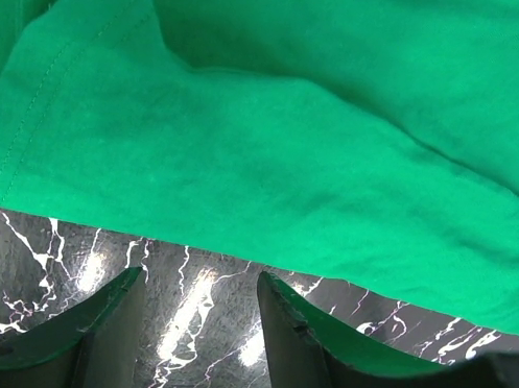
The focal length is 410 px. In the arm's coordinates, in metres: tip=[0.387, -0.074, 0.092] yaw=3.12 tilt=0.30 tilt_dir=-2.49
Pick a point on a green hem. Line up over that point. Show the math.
Green hem: at (184, 232)
Where the gripper would land: (172, 186)
Offset right in the picture ≈ 0.006 m
Offset up in the picture ≈ -0.032 m
Picture right, in the arm's axes = (cos(yaw), sin(yaw)) = (cos(3.12), sin(3.12)) = (-1.000, 0.022)
Picture up, in the arm's axes = (-sin(yaw), cos(yaw)) = (-0.022, -1.000)
Move = offset right × picture right + offset up × picture up = 0.006 × (-1.000, 0.022) + (-0.032) × (-0.022, -1.000) = (-0.005, 0.032) m
Goal = tip + move = (0.387, -0.074) + (-0.005, 0.032) = (0.382, -0.042) m
Distance to move = √((-0.005)² + 0.032²) = 0.032 m
Lined up before the move (within 0.02 m)? 0.032 ≥ 0.02, so no
